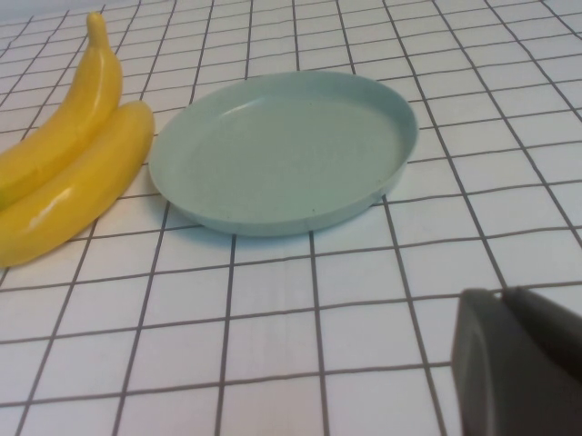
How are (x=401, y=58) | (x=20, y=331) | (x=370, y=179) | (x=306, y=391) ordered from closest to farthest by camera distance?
1. (x=306, y=391)
2. (x=20, y=331)
3. (x=370, y=179)
4. (x=401, y=58)

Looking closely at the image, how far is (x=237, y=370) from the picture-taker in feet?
0.883

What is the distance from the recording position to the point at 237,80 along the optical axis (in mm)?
509

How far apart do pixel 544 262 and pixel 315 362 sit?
135 millimetres

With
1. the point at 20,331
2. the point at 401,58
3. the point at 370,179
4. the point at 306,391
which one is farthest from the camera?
the point at 401,58

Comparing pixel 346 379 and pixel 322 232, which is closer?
pixel 346 379

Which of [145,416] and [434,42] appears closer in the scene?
[145,416]

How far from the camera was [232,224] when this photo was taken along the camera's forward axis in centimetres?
33.0

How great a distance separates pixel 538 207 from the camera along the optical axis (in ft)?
1.081

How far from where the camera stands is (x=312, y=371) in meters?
0.263

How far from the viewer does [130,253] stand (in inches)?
13.53

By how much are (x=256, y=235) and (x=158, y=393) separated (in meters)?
0.110

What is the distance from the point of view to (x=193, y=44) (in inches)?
23.06

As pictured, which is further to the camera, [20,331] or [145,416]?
[20,331]

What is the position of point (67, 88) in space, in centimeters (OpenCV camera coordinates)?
(-21.6, -13.8, 54.2)

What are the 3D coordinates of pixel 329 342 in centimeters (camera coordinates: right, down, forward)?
(2.0, 5.6, 27.4)

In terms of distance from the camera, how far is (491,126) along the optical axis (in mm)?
400

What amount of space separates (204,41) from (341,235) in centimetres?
34.9

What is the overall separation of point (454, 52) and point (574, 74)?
10.2 centimetres

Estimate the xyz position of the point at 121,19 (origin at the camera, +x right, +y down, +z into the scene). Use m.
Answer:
(-0.203, -0.255, 0.672)

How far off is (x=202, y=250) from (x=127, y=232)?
0.056m

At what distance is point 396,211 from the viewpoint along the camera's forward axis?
34.3 centimetres

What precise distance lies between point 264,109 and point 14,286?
230mm
